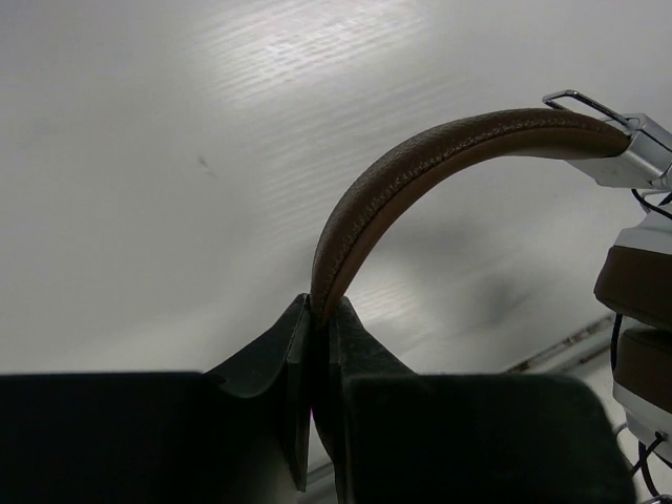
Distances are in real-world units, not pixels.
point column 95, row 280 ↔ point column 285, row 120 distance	130 millimetres.
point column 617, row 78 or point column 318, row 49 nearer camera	Point column 318, row 49.
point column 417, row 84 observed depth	231 millimetres.
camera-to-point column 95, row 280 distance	211 millimetres.
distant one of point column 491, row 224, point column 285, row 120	Point column 491, row 224.
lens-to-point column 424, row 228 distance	245 millimetres.
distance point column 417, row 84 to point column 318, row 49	58 millimetres.
